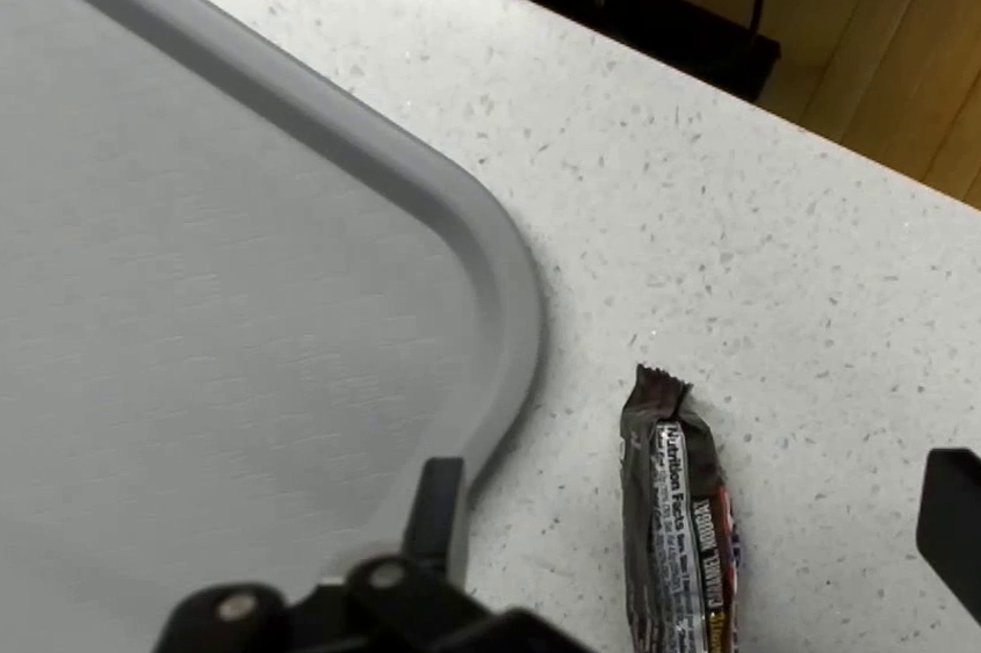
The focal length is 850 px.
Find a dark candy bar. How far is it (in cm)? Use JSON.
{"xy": [677, 529], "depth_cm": 25.3}
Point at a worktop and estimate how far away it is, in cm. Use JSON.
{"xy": [864, 333], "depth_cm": 26.7}
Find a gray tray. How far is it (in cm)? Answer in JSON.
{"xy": [132, 273], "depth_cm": 26.9}
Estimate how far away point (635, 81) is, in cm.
25.6
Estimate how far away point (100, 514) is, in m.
0.283
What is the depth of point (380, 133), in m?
0.246
